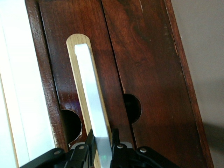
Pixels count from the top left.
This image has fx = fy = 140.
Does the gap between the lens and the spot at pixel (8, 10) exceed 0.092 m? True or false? true
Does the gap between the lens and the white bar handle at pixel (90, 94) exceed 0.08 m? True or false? true
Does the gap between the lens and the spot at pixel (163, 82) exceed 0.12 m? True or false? true
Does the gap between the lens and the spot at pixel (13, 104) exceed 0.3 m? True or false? false
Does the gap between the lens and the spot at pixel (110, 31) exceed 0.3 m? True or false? false
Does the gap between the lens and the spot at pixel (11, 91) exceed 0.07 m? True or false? true
